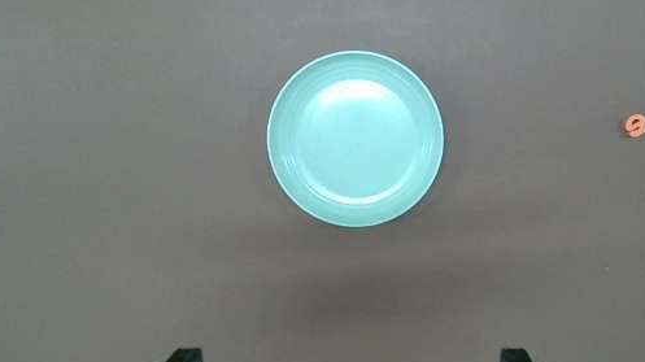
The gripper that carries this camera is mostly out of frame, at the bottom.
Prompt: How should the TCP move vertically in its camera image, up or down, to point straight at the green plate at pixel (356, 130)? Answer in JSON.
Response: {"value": "up"}

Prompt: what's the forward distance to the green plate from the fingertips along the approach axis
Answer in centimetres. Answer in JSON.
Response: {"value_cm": 42.3}

